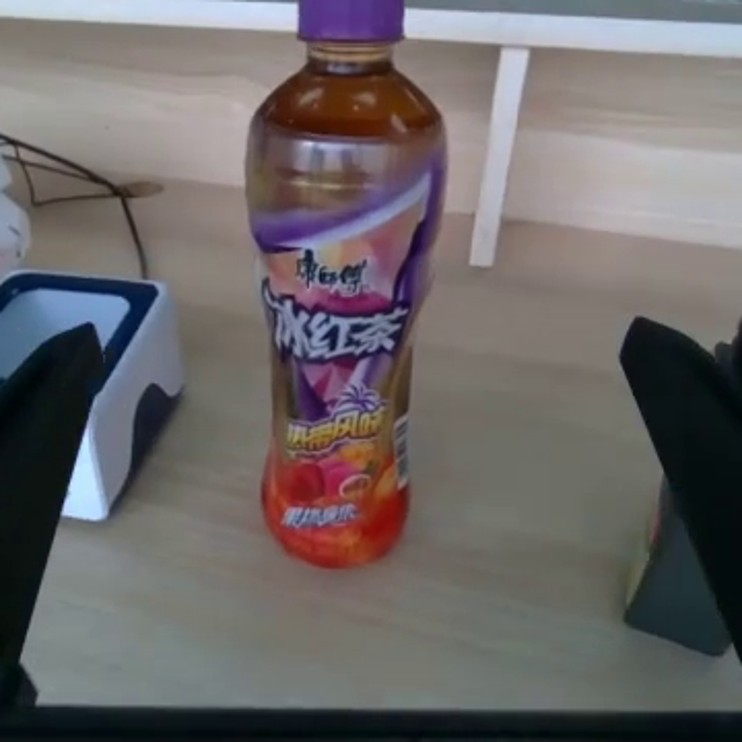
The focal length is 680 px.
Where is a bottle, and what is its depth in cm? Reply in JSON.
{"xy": [349, 145], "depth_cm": 18.0}
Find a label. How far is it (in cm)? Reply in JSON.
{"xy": [345, 266], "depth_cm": 19.6}
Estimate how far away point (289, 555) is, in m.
0.288
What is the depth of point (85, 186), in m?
0.649
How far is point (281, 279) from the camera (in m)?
0.206
